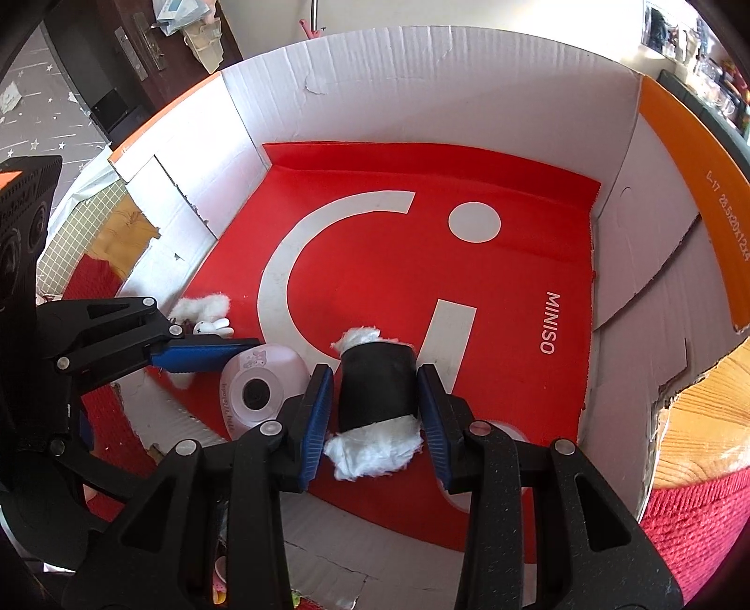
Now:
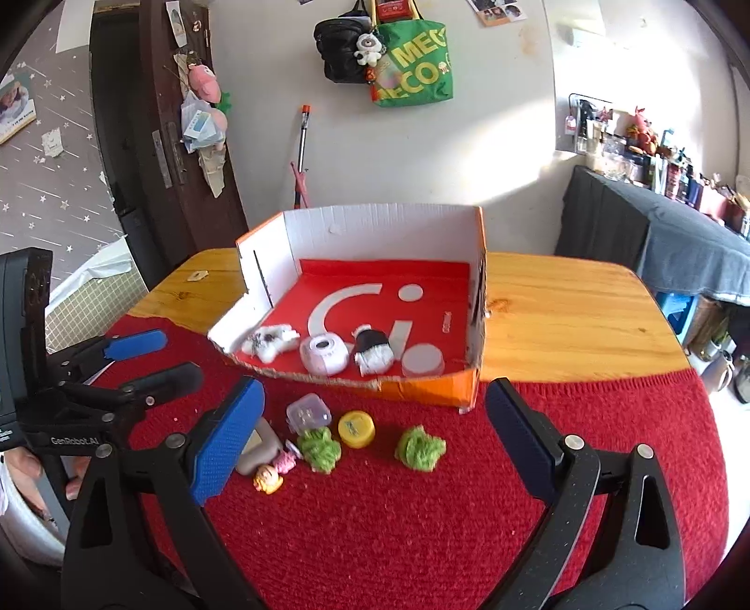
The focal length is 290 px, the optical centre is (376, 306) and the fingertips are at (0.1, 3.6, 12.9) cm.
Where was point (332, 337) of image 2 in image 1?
[280, 369]
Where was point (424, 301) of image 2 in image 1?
[501, 246]
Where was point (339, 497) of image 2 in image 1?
out of view
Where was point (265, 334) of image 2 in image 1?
[182, 319]
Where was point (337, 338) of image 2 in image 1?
[291, 371]
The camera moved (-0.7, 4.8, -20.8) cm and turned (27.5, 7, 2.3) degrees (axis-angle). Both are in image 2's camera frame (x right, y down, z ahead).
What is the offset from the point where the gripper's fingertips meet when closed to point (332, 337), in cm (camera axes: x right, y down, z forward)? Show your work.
In image 1: (280, 369)
Lens distortion: small
With the camera's turn undone = (280, 369) rotated by (-27.5, -7, -2.3) degrees = (210, 565)
Parallax in y = 565 - 337 = 228 px
Pixels from centre = 565 - 306 = 259 px
Depth = (focal length * move down - pixels from centre * move ahead) / parallax = (290 * 4.8 - 259 * (-20.8)) / 228 = (1392 - (-5387.2)) / 228 = 6779.2 / 228 = 29.7 cm
Right of the camera = (x - centre x) * depth / focal length = (332 - 376) * 29.7 / 290 = -4.5 cm
Down from the camera = (y - centre y) * depth / focal length = (337 - 306) * 29.7 / 290 = 3.2 cm
From the fingertips = (right, down, depth) - fingertips = (-4.5, 3.2, 29.7) - (0.1, 3.6, 12.9) = (-4.6, -0.4, 16.8) cm
Between the fingers? no
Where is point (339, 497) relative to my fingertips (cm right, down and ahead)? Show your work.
In image 1: out of view, so can't triangulate
Depth ≈ 18.8 cm
Right of the camera ≈ -2.9 cm
Down from the camera ≈ 14.8 cm
From the fingertips = (right, down, depth) - fingertips = (-2.9, 14.8, 18.8) - (0.1, 3.6, 12.9) = (-3.0, 11.2, 5.9) cm
Between the fingers? no
